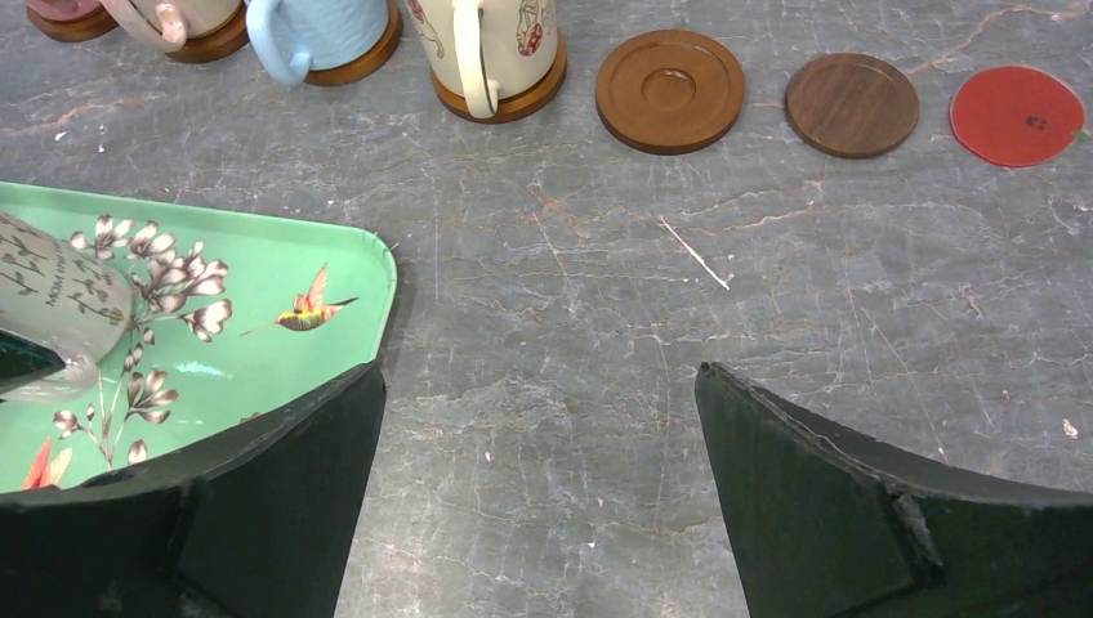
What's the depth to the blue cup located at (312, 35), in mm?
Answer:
419mm
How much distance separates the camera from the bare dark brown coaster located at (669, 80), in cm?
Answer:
41.8cm
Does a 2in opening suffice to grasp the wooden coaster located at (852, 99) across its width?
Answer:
no
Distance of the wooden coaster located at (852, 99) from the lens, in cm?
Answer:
39.6cm
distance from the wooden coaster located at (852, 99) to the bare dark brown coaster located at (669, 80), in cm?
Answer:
13.0cm
